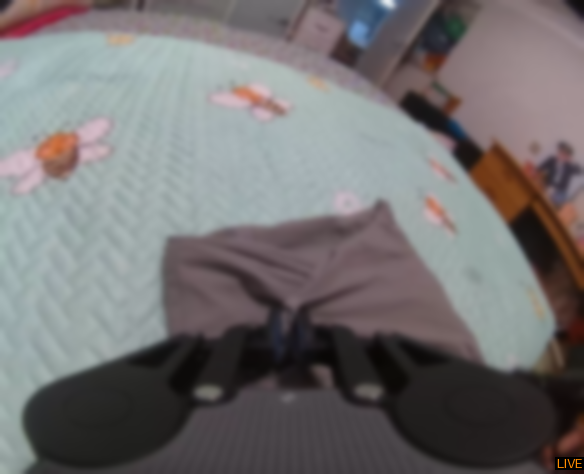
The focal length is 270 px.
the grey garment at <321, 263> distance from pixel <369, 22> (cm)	452.6
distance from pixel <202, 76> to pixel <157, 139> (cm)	26.1
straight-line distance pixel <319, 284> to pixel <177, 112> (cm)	29.0
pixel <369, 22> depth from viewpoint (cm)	287.7
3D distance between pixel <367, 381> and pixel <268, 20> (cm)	259.3
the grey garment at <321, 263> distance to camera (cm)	20.5
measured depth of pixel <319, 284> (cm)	18.2
